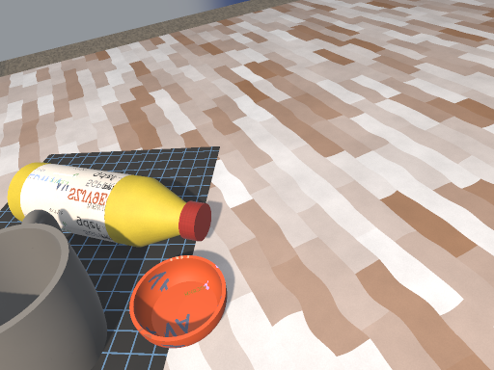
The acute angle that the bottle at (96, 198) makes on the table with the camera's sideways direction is 19°.
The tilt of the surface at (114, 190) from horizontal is 15°.
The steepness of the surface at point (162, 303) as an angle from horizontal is 0°.
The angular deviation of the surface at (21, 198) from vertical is 35°.
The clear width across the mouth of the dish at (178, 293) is 59 millimeters.
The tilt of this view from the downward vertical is 51°.
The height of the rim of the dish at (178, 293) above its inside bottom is 19 millimeters.
